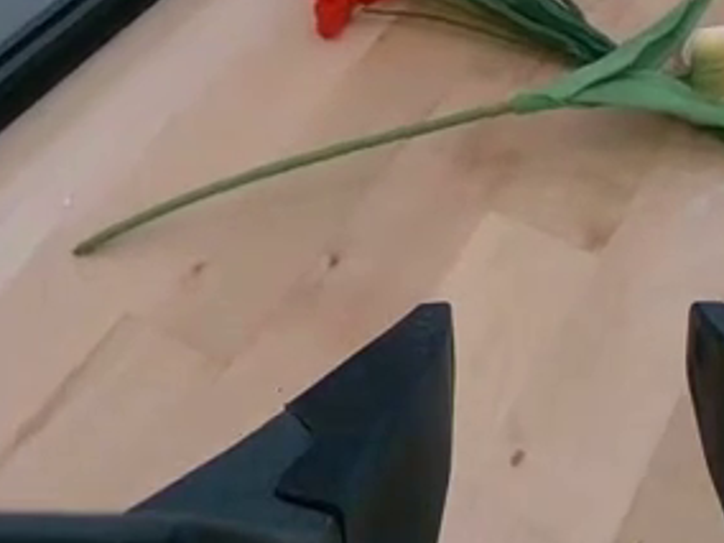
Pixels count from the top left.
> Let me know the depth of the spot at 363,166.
Roughly 341 mm.
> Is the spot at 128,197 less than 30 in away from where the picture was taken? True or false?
True.
